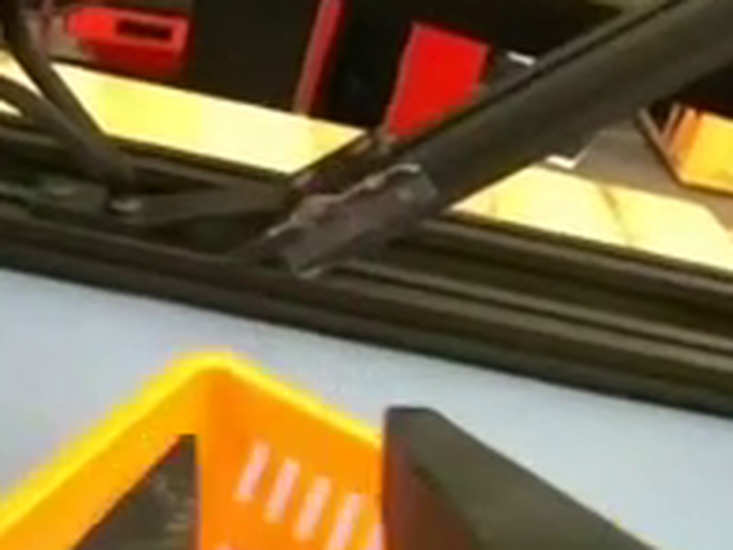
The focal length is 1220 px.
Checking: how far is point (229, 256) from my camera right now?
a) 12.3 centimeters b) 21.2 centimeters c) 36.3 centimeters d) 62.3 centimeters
c)
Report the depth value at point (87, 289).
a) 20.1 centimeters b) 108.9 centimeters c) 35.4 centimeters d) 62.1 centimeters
c)
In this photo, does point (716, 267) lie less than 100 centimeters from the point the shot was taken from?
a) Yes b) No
a)
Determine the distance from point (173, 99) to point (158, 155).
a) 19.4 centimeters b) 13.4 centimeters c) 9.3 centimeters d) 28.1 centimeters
c)
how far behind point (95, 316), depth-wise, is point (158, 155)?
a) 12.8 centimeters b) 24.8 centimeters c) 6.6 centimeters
c)
